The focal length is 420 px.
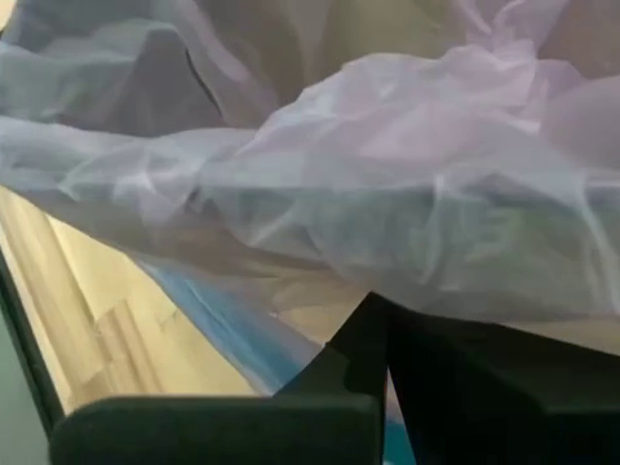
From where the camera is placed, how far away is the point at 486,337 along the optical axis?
2.56 inches

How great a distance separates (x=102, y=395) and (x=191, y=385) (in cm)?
7.6

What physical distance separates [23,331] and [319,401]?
1.364ft

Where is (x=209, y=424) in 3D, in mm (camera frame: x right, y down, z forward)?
(-8, 16, 36)

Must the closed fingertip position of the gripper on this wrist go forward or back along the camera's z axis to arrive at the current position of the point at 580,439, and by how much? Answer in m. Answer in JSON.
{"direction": "back", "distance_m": 0.076}

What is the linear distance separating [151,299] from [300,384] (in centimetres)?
30.5

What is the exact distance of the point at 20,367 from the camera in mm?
358

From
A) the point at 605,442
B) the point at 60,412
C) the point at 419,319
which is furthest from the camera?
the point at 60,412

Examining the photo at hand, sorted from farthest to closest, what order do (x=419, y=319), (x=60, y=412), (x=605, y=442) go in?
(x=60, y=412) → (x=419, y=319) → (x=605, y=442)

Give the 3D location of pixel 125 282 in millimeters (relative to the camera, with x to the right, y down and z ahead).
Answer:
(-149, 41, 352)

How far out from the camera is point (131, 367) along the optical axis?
1.074 feet

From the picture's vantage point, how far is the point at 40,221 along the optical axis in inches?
15.81

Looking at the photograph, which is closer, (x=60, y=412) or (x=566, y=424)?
(x=566, y=424)

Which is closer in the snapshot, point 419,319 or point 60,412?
point 419,319

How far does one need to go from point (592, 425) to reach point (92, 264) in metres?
0.395

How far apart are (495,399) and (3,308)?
0.444 m

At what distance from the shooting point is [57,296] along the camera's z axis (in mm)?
370

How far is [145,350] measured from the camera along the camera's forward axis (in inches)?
12.90

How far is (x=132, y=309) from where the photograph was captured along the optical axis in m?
0.342

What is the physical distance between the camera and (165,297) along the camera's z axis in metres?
0.336

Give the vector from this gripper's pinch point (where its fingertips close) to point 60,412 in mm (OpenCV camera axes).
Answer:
(-211, 120, 226)

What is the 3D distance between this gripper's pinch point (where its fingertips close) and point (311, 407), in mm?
75

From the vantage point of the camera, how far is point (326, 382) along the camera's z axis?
0.061 metres

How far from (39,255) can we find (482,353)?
1.392ft

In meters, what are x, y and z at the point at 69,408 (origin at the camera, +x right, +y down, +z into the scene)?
(-0.184, 0.135, 0.332)
